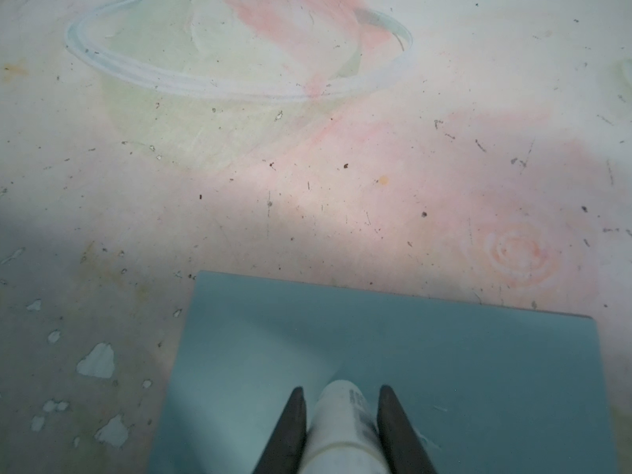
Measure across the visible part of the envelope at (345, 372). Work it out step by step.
True size ≈ 22.5 cm
Edge pixels: (172, 372), (603, 372)
Apparent size = 603 − 172 = 431 px
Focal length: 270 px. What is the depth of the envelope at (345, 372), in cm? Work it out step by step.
Depth = focal length × true size ÷ apparent size = 270 × 22.5 ÷ 431 = 14.1 cm
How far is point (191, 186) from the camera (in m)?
0.174
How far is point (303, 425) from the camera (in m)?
0.076
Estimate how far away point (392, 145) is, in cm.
17.7
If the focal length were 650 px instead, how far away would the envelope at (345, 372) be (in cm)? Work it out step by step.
Depth = focal length × true size ÷ apparent size = 650 × 22.5 ÷ 431 = 33.9 cm
